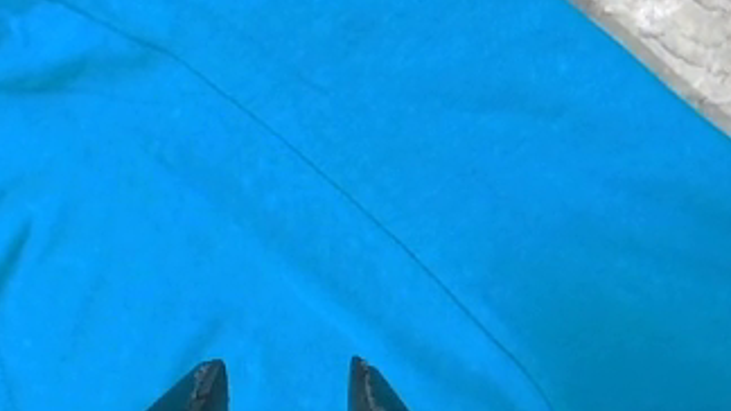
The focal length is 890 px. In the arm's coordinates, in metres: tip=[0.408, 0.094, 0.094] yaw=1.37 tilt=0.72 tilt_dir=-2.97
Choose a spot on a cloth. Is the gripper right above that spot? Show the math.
Cloth: pixel (30, 75)
Where the gripper would land: (392, 288)
Error right in the image ≈ -0.100 m
Error up in the image ≈ 0.052 m
Image right, in the arm's axes = (cos(yaw), sin(yaw)) = (cos(1.37), sin(1.37)) = (0.199, 0.980)
Image up, in the arm's axes = (-sin(yaw), cos(yaw)) = (-0.980, 0.199)
Move = error right × image right + error up × image up = -0.100 × (0.199, 0.980) + 0.052 × (-0.980, 0.199) = (-0.071, -0.088) m
New position = tip + move = (0.408, 0.094) + (-0.071, -0.088) = (0.337, 0.006) m
Distance to move = √((-0.071)² + (-0.088)²) = 0.113 m
Lined up (within 0.02 m)? 0.113 ≥ 0.02, so no
